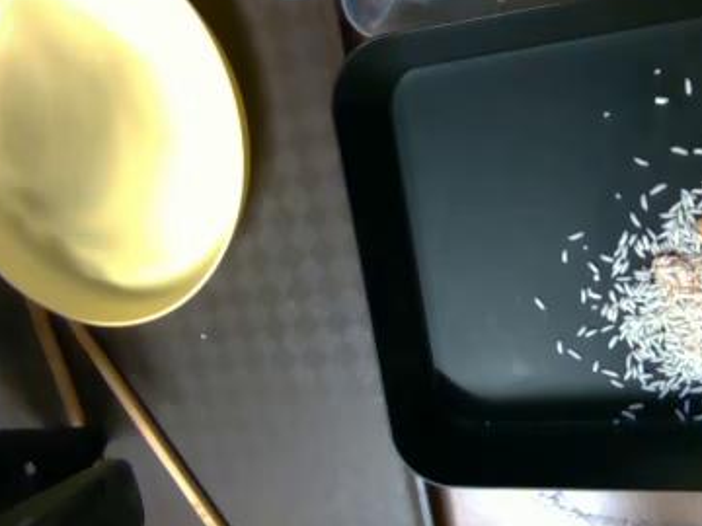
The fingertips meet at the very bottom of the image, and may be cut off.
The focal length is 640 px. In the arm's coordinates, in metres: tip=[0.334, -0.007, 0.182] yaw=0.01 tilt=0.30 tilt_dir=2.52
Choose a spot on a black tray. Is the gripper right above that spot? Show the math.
Black tray: at (486, 154)
Going straight down, the gripper lands at: (555, 259)
Offset right in the image ~ -0.032 m
Offset up in the image ~ 0.044 m
Image right, in the arm's axes = (cos(yaw), sin(yaw)) = (cos(0.01), sin(0.01)) = (1.000, 0.010)
Image up, in the arm's axes = (-sin(yaw), cos(yaw)) = (-0.010, 1.000)
Move = offset right * image right + offset up * image up = -0.032 * (1.000, 0.010) + 0.044 * (-0.010, 1.000) = (-0.032, 0.044) m
New position = tip + move = (0.334, -0.007) + (-0.032, 0.044) = (0.302, 0.037) m
Distance to move = sqrt((-0.032)**2 + 0.044**2) = 0.054 m
Lined up (within 0.02 m)? 0.054 >= 0.02, so no
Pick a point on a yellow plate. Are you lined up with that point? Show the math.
Yellow plate: at (84, 131)
Going straight down, the gripper lands at: (555, 259)
Offset right in the image ~ -0.237 m
Offset up in the image ~ 0.053 m
Image right, in the arm's axes = (cos(yaw), sin(yaw)) = (cos(0.01), sin(0.01)) = (1.000, 0.010)
Image up, in the arm's axes = (-sin(yaw), cos(yaw)) = (-0.010, 1.000)
Move = offset right * image right + offset up * image up = -0.237 * (1.000, 0.010) + 0.053 * (-0.010, 1.000) = (-0.238, 0.051) m
New position = tip + move = (0.334, -0.007) + (-0.238, 0.051) = (0.096, 0.044) m
Distance to move = sqrt((-0.238)**2 + 0.051**2) = 0.243 m
Lined up (within 0.02 m)? 0.243 >= 0.02, so no
